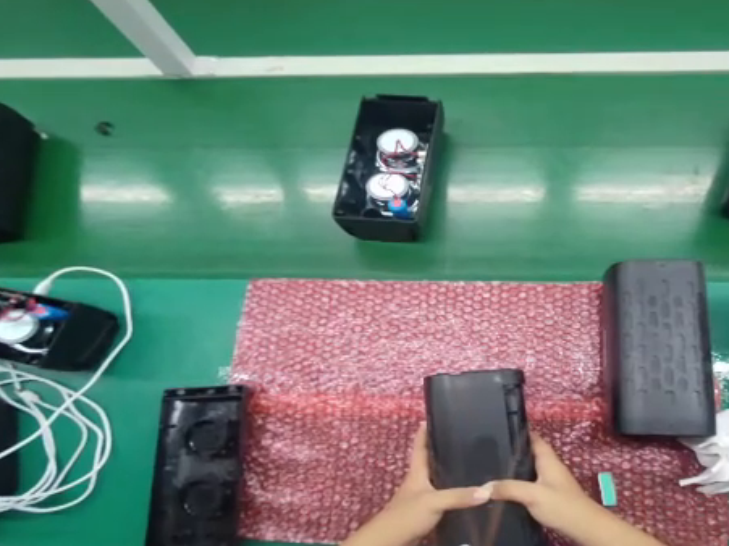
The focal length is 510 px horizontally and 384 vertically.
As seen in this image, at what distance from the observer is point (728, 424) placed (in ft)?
1.355

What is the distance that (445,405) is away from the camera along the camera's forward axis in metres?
0.437

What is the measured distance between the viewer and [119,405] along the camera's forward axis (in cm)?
64.3

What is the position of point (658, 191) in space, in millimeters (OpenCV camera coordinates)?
(365, -142, 602)

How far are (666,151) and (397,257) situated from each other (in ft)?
1.277

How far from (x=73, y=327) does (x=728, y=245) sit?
754mm

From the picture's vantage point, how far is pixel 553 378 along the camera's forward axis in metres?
0.511

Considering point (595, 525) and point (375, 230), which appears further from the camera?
point (375, 230)

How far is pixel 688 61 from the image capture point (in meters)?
0.636

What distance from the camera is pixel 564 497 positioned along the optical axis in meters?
0.362

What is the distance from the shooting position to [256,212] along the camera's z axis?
0.735 metres

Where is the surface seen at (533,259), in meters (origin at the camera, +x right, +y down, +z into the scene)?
(0.205, -0.024, 0.610)

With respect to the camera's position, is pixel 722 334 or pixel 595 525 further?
pixel 722 334

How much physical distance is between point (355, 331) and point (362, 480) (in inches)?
8.52

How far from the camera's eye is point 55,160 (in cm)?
84.8

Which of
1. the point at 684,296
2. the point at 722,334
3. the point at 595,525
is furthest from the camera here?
the point at 722,334

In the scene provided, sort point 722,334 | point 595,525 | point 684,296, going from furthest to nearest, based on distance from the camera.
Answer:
point 722,334 → point 684,296 → point 595,525

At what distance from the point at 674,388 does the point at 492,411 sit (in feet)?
0.547

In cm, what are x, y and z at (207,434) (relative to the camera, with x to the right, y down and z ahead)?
(-16.7, 23.3, 58.4)

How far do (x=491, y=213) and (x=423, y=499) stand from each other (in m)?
0.443

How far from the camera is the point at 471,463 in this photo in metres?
0.406

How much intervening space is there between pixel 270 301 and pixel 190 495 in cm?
29.1
